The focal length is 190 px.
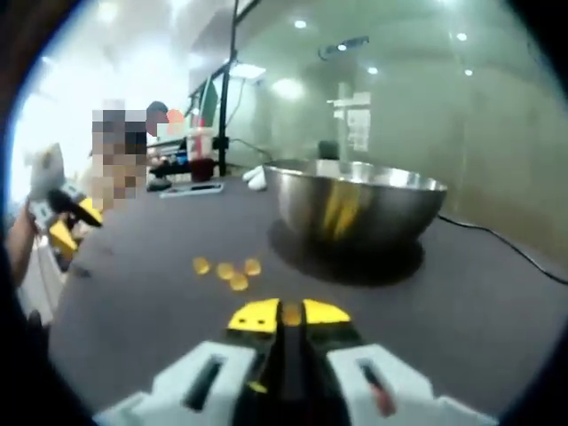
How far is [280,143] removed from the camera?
87.4 centimetres

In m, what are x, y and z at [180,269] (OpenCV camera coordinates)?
(-0.108, 0.053, 0.153)

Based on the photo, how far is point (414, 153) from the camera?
0.403 metres

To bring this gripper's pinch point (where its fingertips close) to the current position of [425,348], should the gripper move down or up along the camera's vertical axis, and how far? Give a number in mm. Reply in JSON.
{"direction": "down", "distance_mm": 33}

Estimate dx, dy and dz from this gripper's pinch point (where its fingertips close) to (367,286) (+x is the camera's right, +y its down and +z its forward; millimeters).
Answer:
(55, 6, 17)

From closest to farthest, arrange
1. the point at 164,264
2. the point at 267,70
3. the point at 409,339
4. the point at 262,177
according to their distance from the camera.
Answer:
the point at 409,339
the point at 164,264
the point at 262,177
the point at 267,70

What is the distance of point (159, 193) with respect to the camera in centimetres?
42.8

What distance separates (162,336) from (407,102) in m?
0.629

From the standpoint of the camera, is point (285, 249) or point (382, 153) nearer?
point (285, 249)

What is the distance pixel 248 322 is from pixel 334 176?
231 mm

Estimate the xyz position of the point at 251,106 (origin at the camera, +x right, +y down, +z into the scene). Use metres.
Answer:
(-0.246, -0.668, 0.998)

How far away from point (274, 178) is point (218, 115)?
0.852m

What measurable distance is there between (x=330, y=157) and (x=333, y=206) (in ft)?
1.969

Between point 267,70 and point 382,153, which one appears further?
point 267,70

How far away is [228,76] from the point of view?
68.2 cm

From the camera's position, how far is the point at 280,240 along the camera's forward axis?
0.221 metres

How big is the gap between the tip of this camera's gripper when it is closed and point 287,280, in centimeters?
2.9

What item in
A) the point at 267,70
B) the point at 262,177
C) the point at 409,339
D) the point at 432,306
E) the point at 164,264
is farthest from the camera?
the point at 267,70

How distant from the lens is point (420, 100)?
0.336 m

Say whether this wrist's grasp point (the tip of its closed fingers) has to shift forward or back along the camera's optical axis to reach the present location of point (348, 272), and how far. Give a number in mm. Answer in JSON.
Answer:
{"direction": "forward", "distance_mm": 36}

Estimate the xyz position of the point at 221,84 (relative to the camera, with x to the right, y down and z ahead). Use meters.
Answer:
(-0.351, -0.655, 0.723)

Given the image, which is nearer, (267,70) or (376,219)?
(376,219)

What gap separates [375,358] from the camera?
0.047 metres

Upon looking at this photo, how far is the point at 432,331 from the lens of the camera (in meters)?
0.086

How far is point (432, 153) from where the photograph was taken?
35.8 cm

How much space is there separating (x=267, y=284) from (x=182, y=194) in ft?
1.207

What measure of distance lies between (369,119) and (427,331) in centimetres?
57.2
